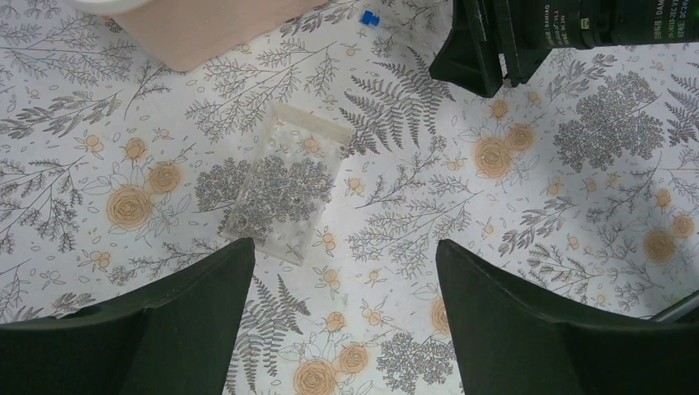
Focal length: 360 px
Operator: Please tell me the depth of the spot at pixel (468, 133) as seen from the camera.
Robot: Around 15 inches.
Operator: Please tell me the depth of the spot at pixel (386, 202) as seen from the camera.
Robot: Around 14 inches.
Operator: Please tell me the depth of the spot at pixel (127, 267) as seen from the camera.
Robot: Around 13 inches.
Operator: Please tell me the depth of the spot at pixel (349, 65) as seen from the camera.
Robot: Around 15 inches.
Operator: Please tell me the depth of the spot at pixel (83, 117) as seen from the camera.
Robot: Around 13 inches.
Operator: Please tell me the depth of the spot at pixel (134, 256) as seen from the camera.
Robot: Around 13 inches.
